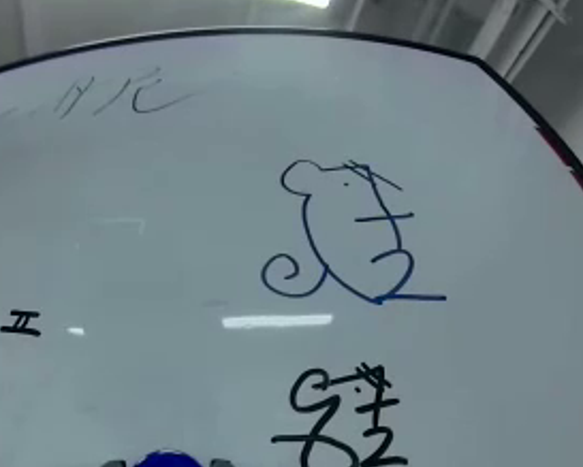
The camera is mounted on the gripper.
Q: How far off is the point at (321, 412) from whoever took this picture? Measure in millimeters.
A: Approximately 113 mm.
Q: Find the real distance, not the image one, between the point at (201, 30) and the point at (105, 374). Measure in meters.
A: About 0.426 m, straight-line.
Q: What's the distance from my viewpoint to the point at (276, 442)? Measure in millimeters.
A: It's roughly 103 mm from the lens.
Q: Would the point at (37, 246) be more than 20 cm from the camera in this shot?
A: No.
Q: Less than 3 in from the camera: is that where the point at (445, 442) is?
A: No.
